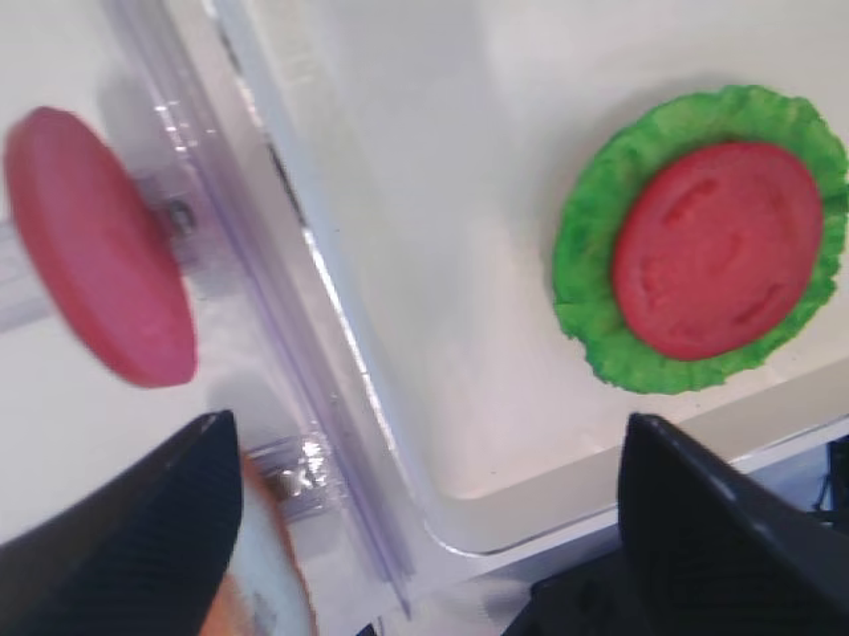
> Can you tell me the distance from the gripper's fingers to the tomato slice at pixel x=718, y=245 (cm)? No need to be exact. Spell it out.
sixteen centimetres
